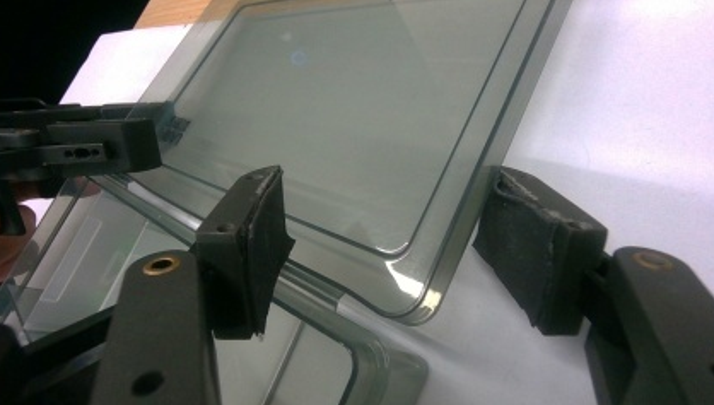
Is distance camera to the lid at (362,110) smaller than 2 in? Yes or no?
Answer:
No.
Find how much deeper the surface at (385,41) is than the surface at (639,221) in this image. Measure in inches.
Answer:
2.8 in.
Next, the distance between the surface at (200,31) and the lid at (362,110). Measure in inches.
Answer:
7.6 in.
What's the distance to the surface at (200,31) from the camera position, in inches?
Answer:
10.7 in.
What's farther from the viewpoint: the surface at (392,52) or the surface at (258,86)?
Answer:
The surface at (258,86).
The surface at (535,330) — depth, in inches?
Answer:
3.7 in.
